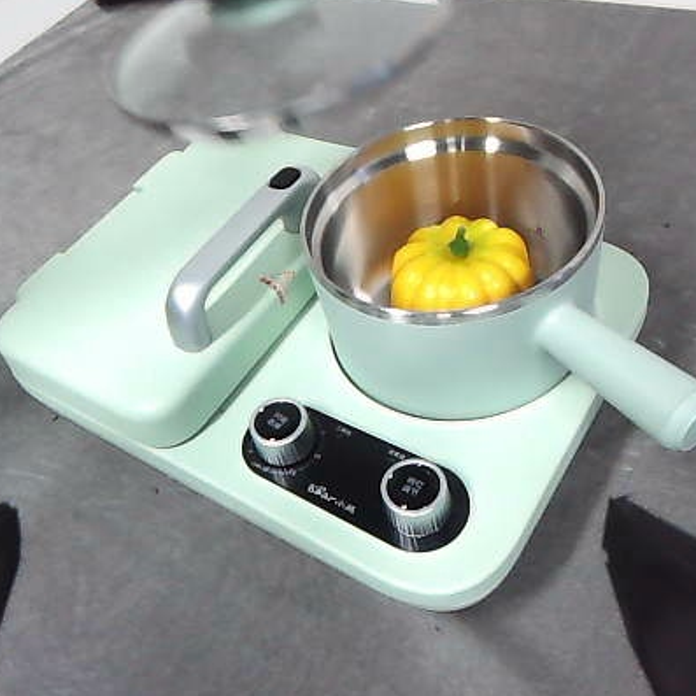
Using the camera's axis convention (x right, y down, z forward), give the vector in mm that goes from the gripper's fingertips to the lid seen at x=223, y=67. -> (-39, -148, 225)
